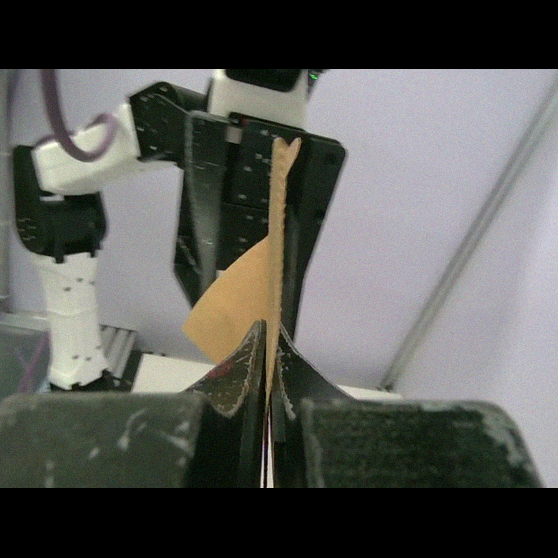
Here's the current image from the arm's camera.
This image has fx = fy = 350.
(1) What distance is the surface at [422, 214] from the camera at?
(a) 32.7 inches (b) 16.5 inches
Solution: a
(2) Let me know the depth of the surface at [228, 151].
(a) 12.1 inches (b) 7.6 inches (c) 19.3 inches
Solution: b
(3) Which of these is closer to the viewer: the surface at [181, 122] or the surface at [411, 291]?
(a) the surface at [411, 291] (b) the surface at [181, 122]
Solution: b
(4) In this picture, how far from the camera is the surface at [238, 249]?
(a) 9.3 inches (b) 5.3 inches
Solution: a
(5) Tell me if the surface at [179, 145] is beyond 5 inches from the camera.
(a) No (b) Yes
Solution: b
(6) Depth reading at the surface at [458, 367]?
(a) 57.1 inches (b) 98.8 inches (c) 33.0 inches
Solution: c
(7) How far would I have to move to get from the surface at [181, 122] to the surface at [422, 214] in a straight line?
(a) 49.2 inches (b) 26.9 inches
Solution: b
